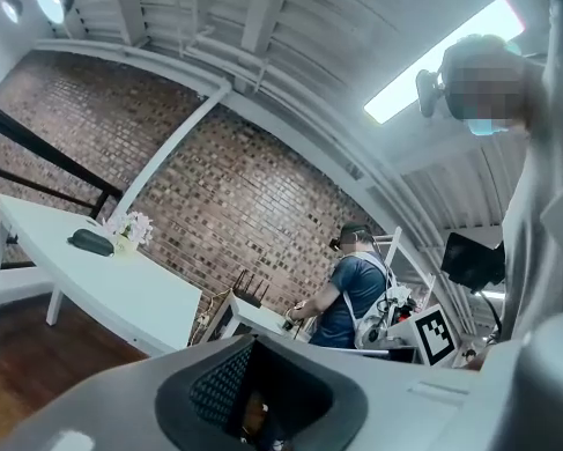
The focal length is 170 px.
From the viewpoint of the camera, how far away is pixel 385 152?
187.9 centimetres

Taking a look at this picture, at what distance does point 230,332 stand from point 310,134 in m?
2.24

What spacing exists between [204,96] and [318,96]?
1.25 m

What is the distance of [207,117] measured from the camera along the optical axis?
1648 millimetres

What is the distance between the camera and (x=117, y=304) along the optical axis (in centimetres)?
27.8

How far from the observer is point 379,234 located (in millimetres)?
2313

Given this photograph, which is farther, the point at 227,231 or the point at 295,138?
the point at 295,138

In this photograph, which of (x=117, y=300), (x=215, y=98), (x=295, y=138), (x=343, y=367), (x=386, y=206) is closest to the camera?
(x=343, y=367)

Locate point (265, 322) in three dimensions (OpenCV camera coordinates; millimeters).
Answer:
(-95, 657, 1075)

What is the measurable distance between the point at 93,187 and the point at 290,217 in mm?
2042

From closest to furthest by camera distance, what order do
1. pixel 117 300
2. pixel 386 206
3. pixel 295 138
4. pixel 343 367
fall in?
pixel 343 367, pixel 117 300, pixel 295 138, pixel 386 206

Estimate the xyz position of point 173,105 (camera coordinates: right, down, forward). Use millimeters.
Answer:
(-1115, -1372, 1529)

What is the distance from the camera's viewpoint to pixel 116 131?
1252 mm

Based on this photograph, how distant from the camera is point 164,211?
137.3 centimetres

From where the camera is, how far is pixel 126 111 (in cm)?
130.9

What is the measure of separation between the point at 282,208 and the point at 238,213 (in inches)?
17.98

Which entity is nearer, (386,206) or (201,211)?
(201,211)

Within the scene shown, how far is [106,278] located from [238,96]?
225.3 cm

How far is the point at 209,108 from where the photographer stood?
60.33 inches

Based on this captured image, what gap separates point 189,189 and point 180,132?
55.0 centimetres

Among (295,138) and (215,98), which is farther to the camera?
(295,138)

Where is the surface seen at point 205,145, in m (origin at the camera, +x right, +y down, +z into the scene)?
(-0.741, -0.835, 1.599)

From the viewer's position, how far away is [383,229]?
235.1 cm
